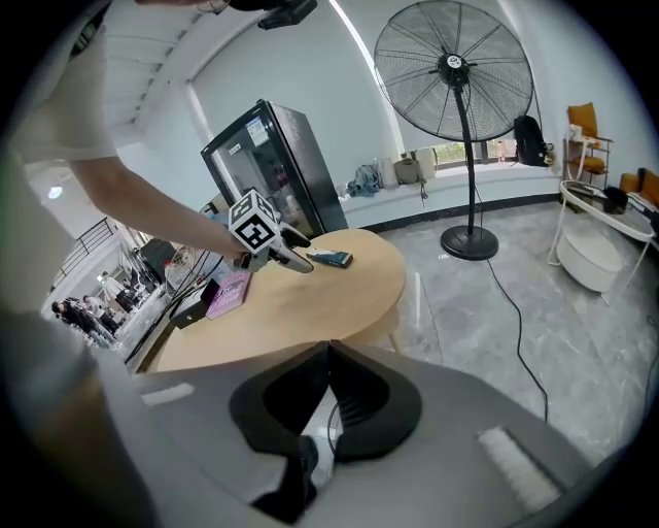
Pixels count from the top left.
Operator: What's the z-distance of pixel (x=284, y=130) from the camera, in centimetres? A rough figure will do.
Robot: about 49 cm
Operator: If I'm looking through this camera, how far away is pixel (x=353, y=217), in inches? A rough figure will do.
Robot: about 55 in
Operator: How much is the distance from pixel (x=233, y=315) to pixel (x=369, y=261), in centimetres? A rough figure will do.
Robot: about 46 cm
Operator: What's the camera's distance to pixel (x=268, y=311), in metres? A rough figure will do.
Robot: about 0.41 m
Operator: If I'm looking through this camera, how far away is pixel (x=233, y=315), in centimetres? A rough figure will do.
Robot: about 46 cm
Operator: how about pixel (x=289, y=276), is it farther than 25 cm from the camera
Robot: yes
